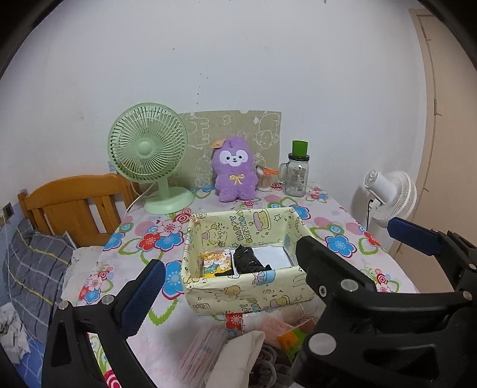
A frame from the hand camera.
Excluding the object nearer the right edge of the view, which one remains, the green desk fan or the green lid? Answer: the green desk fan
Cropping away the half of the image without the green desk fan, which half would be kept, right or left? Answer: left
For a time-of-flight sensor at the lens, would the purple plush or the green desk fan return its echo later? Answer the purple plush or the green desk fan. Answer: the purple plush
